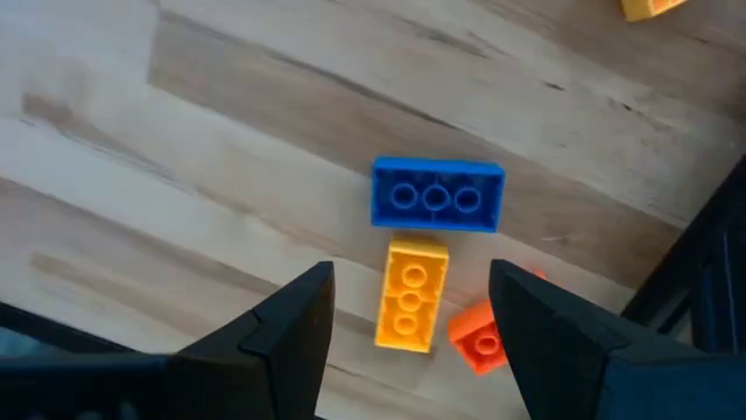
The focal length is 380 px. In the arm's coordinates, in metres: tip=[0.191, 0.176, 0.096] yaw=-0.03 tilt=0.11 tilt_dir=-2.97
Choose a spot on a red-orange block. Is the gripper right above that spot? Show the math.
Red-orange block: at (480, 336)
Going straight down, the gripper lands at: (419, 186)
Error right in the picture ≈ 0.040 m
Error up in the picture ≈ -0.093 m
Picture right, in the arm's axes = (cos(yaw), sin(yaw)) = (cos(-0.03), sin(-0.03)) = (1.000, -0.030)
Picture up, in the arm's axes = (-sin(yaw), cos(yaw)) = (0.030, 1.000)
Move = error right × picture right + error up × picture up = 0.040 × (1.000, -0.030) + (-0.093) × (0.030, 1.000) = (0.037, -0.094) m
Goal = tip + move = (0.191, 0.176) + (0.037, -0.094) = (0.228, 0.082) m
Length of the move = √(0.037² + (-0.094)²) = 0.101 m
Lined up (within 0.02 m)? 0.101 ≥ 0.02, so no
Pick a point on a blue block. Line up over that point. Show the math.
Blue block: at (437, 196)
Going straight down, the gripper lands at: (419, 186)
Error right in the picture ≈ 0.009 m
Error up in the picture ≈ -0.006 m
Picture right, in the arm's axes = (cos(yaw), sin(yaw)) = (cos(-0.03), sin(-0.03)) = (1.000, -0.030)
Picture up, in the arm's axes = (-sin(yaw), cos(yaw)) = (0.030, 1.000)
Move = error right × picture right + error up × picture up = 0.009 × (1.000, -0.030) + (-0.006) × (0.030, 1.000) = (0.009, -0.006) m
Goal = tip + move = (0.191, 0.176) + (0.009, -0.006) = (0.200, 0.170) m
Length of the move = √(0.009² + (-0.006)²) = 0.011 m
Lined up already (within 0.02 m)? 0.011 < 0.02, so yes
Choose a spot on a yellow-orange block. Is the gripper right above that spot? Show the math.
Yellow-orange block: at (410, 294)
Going straight down, the gripper lands at: (419, 186)
Error right in the picture ≈ -0.002 m
Error up in the picture ≈ -0.065 m
Picture right, in the arm's axes = (cos(yaw), sin(yaw)) = (cos(-0.03), sin(-0.03)) = (1.000, -0.030)
Picture up, in the arm's axes = (-sin(yaw), cos(yaw)) = (0.030, 1.000)
Move = error right × picture right + error up × picture up = -0.002 × (1.000, -0.030) + (-0.065) × (0.030, 1.000) = (-0.004, -0.065) m
Goal = tip + move = (0.191, 0.176) + (-0.004, -0.065) = (0.187, 0.111) m
Length of the move = √((-0.004)² + (-0.065)²) = 0.065 m
Lined up (within 0.02 m)? 0.065 ≥ 0.02, so no
